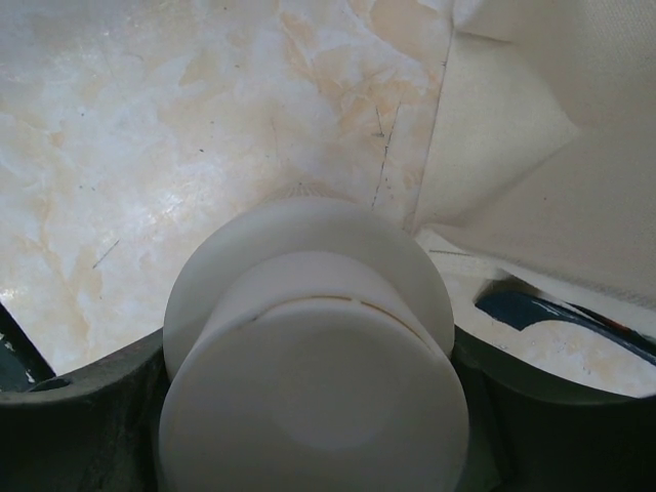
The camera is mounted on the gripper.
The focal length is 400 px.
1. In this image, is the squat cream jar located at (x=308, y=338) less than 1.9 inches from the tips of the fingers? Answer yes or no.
no
